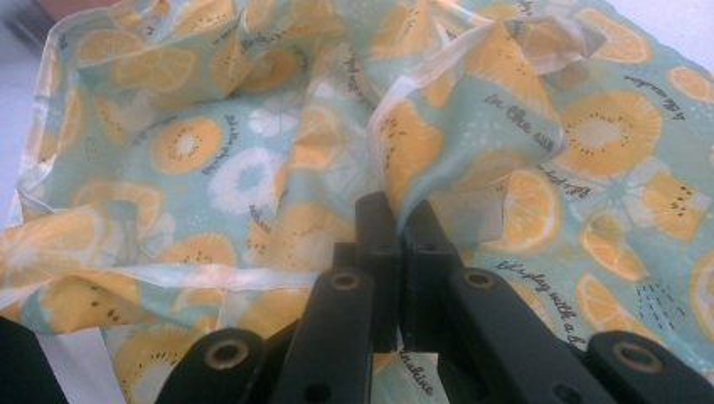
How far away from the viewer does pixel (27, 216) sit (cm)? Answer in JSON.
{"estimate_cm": 18.4}
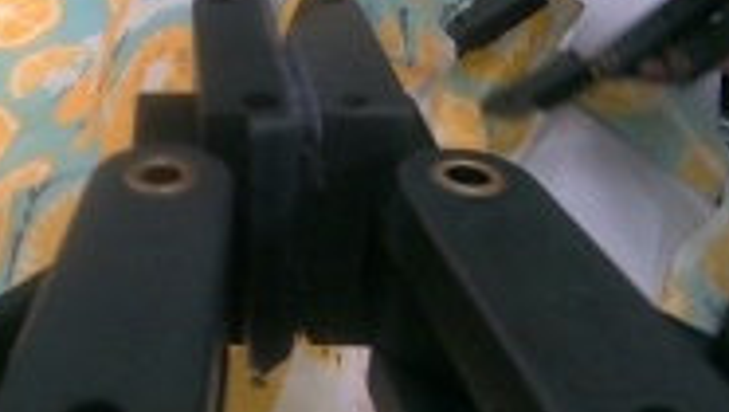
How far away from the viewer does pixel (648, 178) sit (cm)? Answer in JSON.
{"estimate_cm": 37.8}
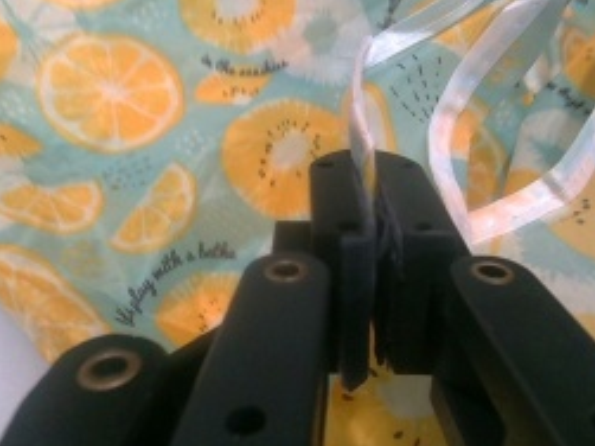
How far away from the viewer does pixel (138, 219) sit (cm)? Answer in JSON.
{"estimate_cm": 17.1}
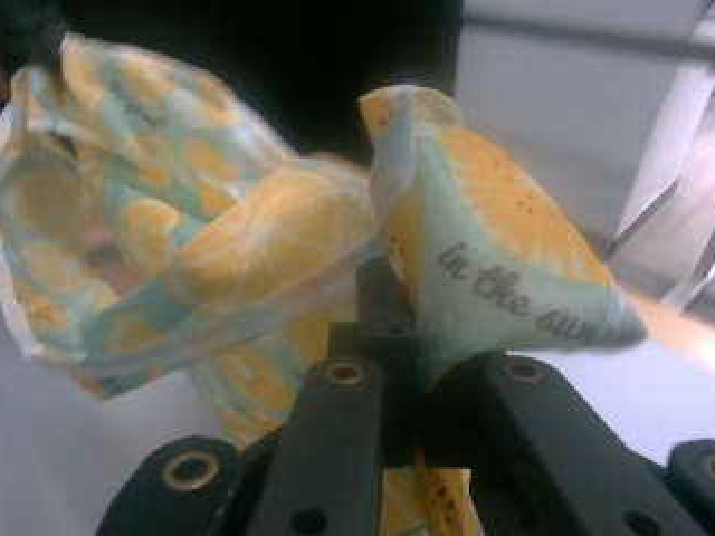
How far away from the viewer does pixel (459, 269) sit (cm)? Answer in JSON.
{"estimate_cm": 8.1}
